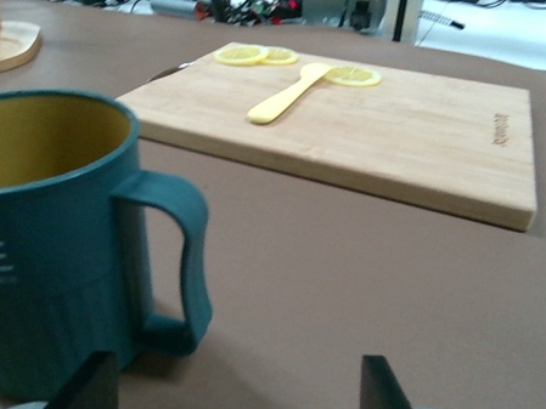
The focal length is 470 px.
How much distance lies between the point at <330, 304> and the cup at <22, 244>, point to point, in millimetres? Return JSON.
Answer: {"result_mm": 144}
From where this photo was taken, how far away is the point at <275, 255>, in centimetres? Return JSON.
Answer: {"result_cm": 26.1}
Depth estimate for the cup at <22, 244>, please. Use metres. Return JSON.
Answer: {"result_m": 0.134}
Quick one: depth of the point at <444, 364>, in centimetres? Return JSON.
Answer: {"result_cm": 20.3}
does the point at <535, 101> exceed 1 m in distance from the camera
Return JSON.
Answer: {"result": false}
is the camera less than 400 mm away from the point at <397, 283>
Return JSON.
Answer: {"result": true}
